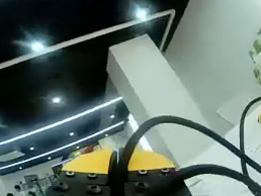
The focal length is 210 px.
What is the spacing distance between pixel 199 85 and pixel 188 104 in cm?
107.8

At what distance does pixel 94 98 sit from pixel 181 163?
2695 mm

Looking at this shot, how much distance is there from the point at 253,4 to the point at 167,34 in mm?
1963

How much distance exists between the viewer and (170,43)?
13.882 ft

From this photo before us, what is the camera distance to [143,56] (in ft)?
10.60

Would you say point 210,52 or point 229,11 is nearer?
point 229,11

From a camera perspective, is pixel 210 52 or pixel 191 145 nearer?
pixel 191 145

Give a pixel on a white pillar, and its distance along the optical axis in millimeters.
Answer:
(152, 91), 2984 millimeters

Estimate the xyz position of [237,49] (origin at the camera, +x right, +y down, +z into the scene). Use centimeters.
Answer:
(153.7, -61.8, 274.1)

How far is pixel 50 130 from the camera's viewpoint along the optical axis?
16.114 ft

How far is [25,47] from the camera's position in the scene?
8.706ft

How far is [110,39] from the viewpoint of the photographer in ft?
10.90

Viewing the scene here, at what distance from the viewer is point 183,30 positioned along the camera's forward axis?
369.6 centimetres

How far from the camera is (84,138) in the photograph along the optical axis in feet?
20.59

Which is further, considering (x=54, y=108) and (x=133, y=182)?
(x=54, y=108)

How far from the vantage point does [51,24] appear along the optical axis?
99.64 inches

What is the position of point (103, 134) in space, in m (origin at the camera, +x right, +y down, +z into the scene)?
(-0.810, 1.170, 6.607)

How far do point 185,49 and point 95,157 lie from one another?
399.8 centimetres
